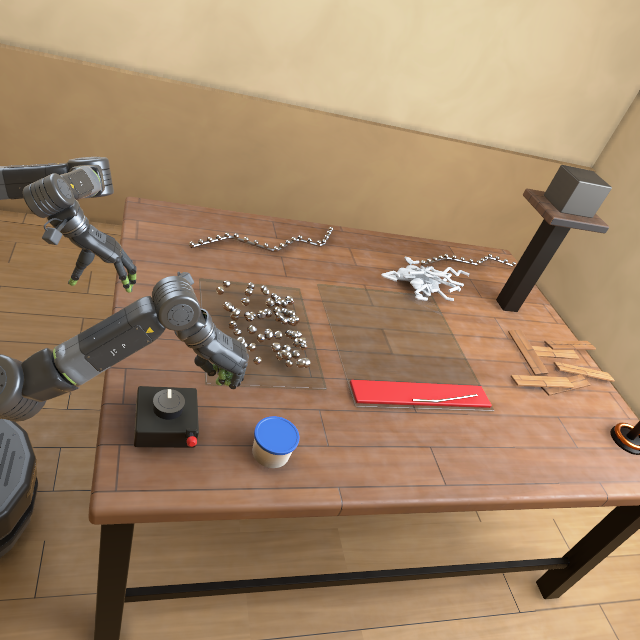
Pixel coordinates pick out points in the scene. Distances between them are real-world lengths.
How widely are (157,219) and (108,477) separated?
1.073 m

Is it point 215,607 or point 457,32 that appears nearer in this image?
point 215,607

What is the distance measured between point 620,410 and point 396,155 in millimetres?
1935

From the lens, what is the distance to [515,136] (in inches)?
133.20

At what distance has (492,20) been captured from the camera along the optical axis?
290.7 centimetres

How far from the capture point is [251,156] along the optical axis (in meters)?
3.090

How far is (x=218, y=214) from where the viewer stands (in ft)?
7.069

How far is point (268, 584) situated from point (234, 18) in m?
2.441

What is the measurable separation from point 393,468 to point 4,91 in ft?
8.247

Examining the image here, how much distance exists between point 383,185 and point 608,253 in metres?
1.451

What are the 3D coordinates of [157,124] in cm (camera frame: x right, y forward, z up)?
(-83.0, 287.7, 99.9)

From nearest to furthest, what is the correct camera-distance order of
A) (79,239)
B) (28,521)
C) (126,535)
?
(79,239) → (126,535) → (28,521)

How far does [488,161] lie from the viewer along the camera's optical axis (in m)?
3.404

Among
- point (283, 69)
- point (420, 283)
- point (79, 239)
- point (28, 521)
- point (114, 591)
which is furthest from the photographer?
point (283, 69)

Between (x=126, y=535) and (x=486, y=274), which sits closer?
(x=126, y=535)

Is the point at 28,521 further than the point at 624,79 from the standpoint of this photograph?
No

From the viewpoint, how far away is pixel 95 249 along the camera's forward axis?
1.172 m

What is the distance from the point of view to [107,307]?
2675 mm

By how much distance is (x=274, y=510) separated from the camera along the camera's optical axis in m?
1.271

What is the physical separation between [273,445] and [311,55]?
224.4cm

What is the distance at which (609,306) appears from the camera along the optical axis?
3.423 metres

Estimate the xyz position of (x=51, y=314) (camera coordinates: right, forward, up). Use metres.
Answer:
(-1.212, 2.542, 0.025)

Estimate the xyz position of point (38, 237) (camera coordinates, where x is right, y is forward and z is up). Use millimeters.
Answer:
(-1464, 2929, 429)
